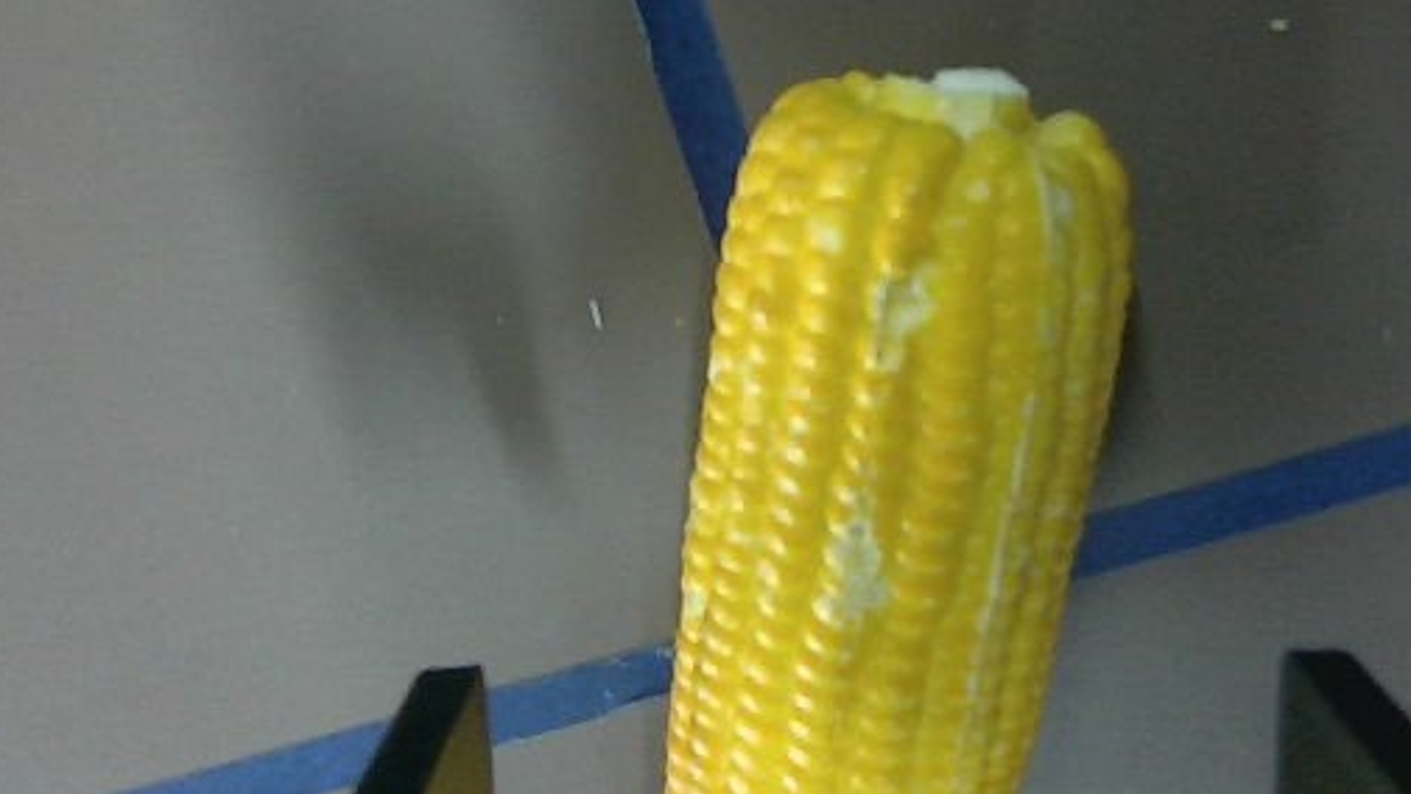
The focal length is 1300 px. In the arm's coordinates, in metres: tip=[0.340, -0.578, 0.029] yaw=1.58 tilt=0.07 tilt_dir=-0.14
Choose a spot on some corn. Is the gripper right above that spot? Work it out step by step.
Corn: at (895, 501)
Going straight down, the gripper lands at: (873, 688)
Gap right in the image ≈ 0.002 m
Gap up in the image ≈ 0.027 m
Image right, in the arm's axes = (cos(yaw), sin(yaw)) = (cos(1.58), sin(1.58)) = (-0.009, 1.000)
Image up, in the arm's axes = (-sin(yaw), cos(yaw)) = (-1.000, -0.009)
Move = gap right × image right + gap up × image up = 0.002 × (-0.009, 1.000) + 0.027 × (-1.000, -0.009) = (-0.027, 0.002) m
Goal = tip + move = (0.340, -0.578) + (-0.027, 0.002) = (0.313, -0.576) m
Length of the move = √((-0.027)² + 0.002²) = 0.027 m
Lined up (within 0.02 m)? 0.027 ≥ 0.02, so no
